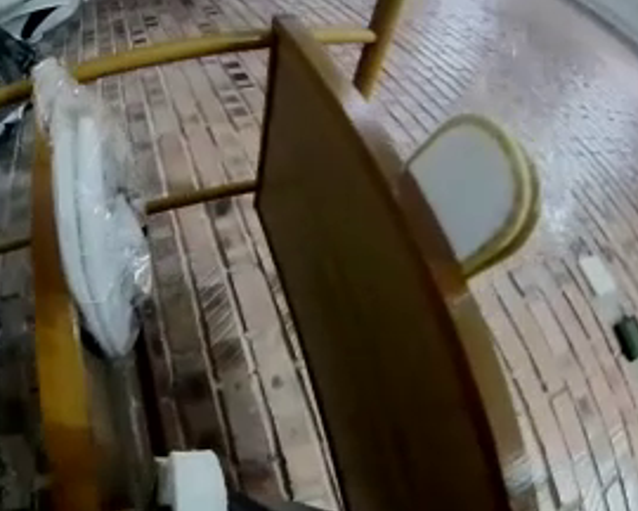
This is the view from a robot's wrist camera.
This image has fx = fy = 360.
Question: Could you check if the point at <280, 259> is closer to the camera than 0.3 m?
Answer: No

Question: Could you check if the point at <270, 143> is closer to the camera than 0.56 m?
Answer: Yes

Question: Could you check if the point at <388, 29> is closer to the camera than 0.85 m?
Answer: Yes

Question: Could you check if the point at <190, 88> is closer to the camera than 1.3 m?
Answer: Yes

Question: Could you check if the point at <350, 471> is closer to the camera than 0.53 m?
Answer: Yes

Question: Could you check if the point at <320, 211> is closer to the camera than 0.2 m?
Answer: No

